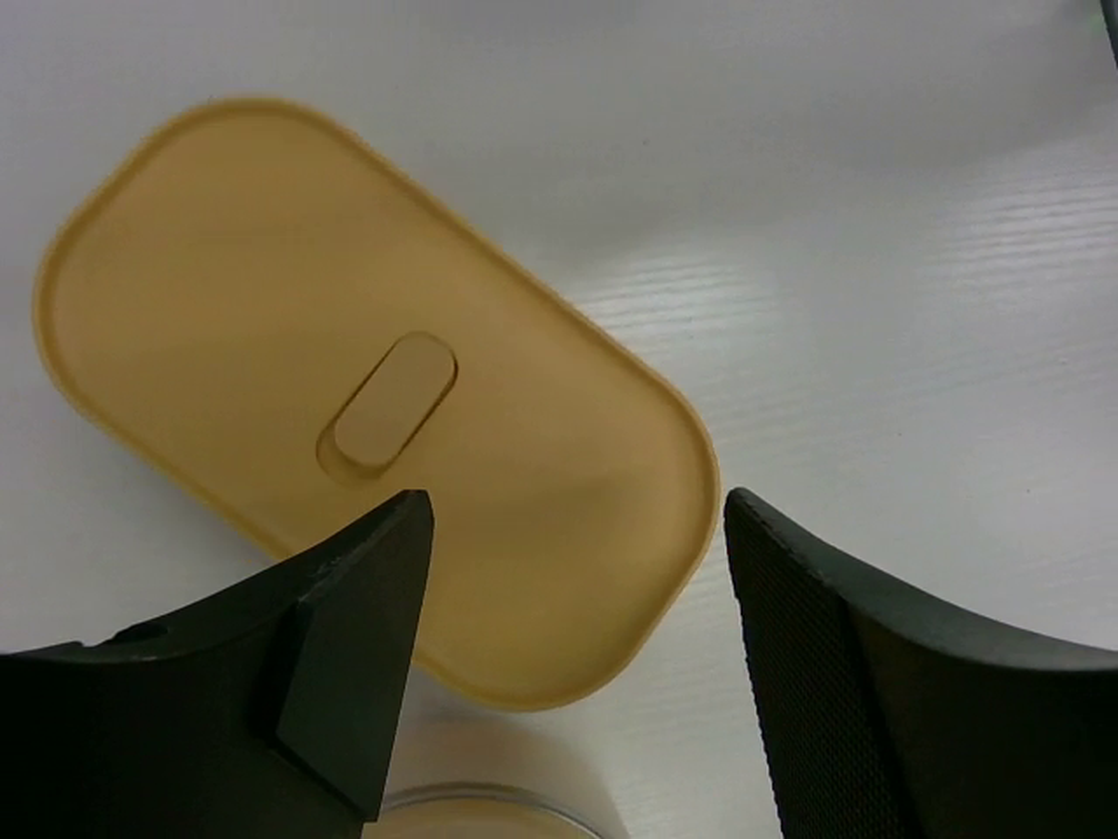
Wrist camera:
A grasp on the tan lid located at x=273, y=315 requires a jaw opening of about 10.1 cm.
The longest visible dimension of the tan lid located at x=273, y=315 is 18.7 cm.
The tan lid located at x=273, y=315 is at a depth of 18.3 cm.
